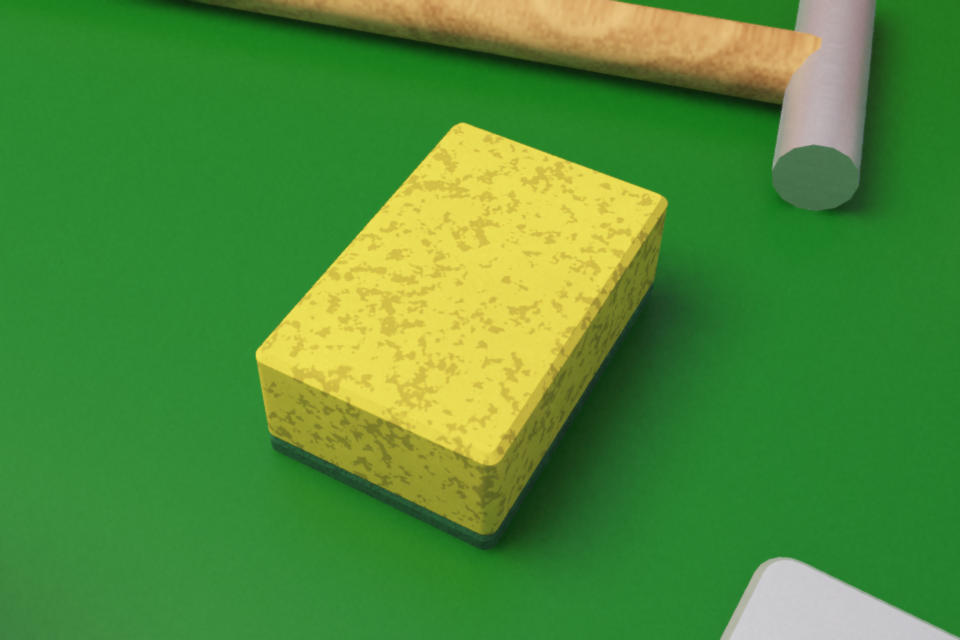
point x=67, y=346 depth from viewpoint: 14 in
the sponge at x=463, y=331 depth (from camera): 12 in
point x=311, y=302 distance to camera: 13 in
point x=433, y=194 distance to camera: 14 in
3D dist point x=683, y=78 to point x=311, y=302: 7 in
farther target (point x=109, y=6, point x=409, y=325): Point x=109, y=6
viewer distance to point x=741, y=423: 14 in
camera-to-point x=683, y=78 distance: 17 in
